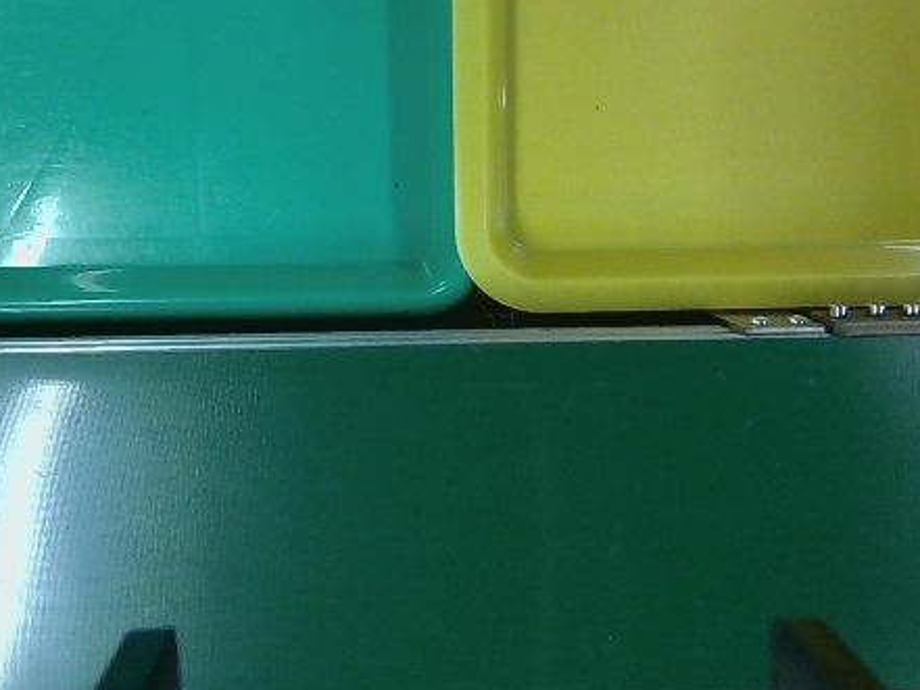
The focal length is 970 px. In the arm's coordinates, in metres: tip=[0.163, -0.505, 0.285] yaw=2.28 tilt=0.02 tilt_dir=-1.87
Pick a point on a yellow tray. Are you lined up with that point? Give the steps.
Yellow tray: at (756, 19)
Going straight down, the gripper lands at: (436, 393)
Error right in the picture: about 0.143 m
Error up in the picture: about 0.151 m
Picture right, in the arm's axes = (cos(yaw), sin(yaw)) = (cos(2.28), sin(2.28)) = (-0.651, 0.759)
Picture up, in the arm's axes = (-sin(yaw), cos(yaw)) = (-0.759, -0.651)
Move = error right * picture right + error up * picture up = 0.143 * (-0.651, 0.759) + 0.151 * (-0.759, -0.651) = (-0.208, 0.010) m
Target = tip + move = (0.163, -0.505) + (-0.208, 0.010) = (-0.045, -0.495) m
Distance to move = sqrt((-0.208)^2 + 0.010^2) = 0.208 m
Lined up (within 0.02 m)? 0.208 >= 0.02, so no
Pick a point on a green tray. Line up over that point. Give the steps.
Green tray: at (163, 13)
Going straight down, the gripper lands at: (436, 393)
Error right in the picture: about -0.115 m
Error up in the picture: about 0.159 m
Picture right, in the arm's axes = (cos(yaw), sin(yaw)) = (cos(2.28), sin(2.28)) = (-0.651, 0.759)
Picture up, in the arm's axes = (-sin(yaw), cos(yaw)) = (-0.759, -0.651)
Move = error right * picture right + error up * picture up = -0.115 * (-0.651, 0.759) + 0.159 * (-0.759, -0.651) = (-0.046, -0.191) m
Target = tip + move = (0.163, -0.505) + (-0.046, -0.191) = (0.117, -0.696) m
Distance to move = sqrt((-0.046)^2 + (-0.191)^2) = 0.196 m
Lined up before moving (within 0.02 m)? 0.196 >= 0.02, so no
